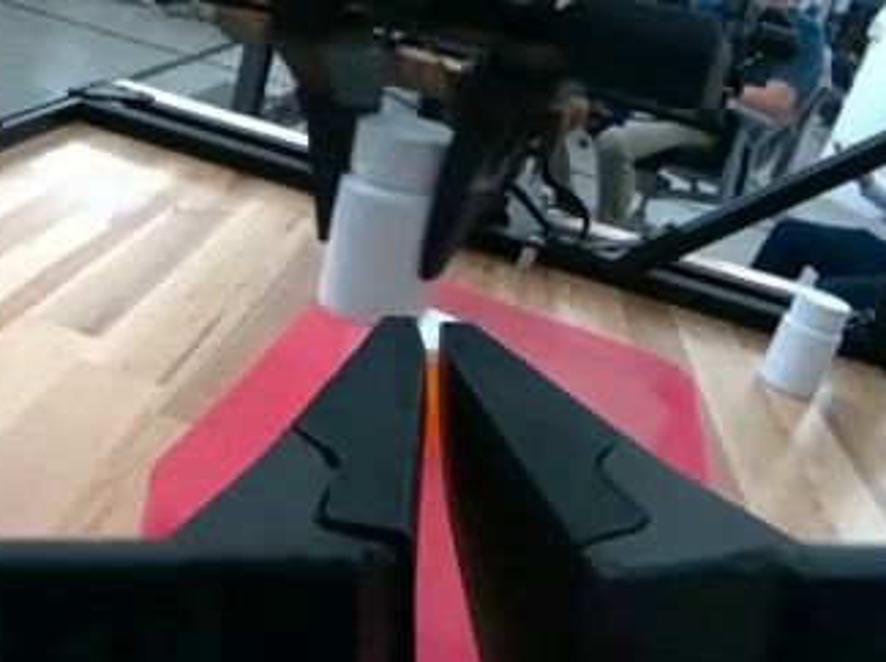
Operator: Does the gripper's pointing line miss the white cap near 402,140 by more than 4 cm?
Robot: No.
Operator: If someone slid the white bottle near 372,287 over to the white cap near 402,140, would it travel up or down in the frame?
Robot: up
